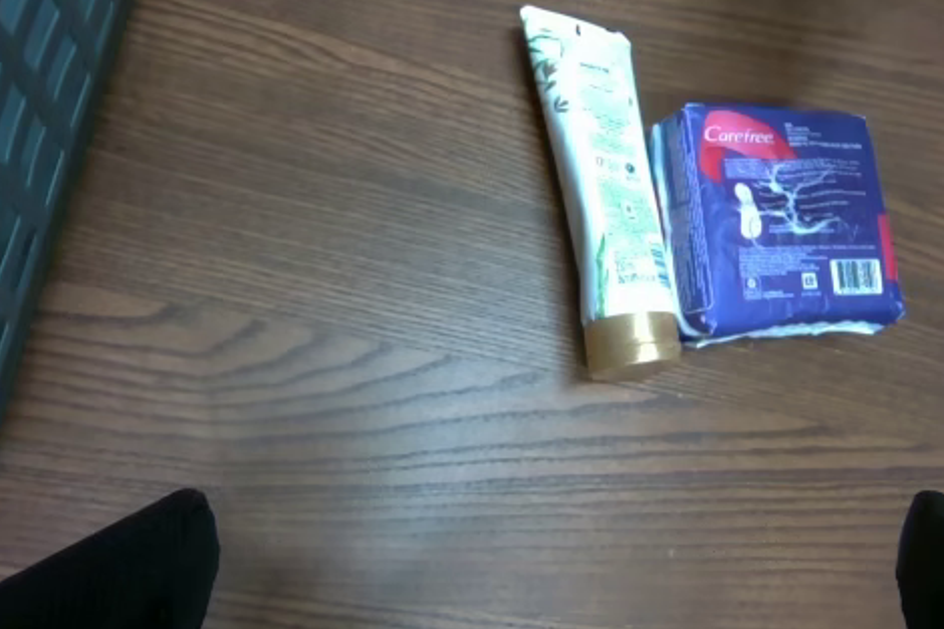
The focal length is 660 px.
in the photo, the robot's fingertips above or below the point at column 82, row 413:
below
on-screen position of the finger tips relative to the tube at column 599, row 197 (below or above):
below
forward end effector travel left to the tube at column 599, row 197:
25 cm
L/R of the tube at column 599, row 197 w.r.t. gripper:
right
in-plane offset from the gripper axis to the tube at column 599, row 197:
right by 3 cm; down by 3 cm
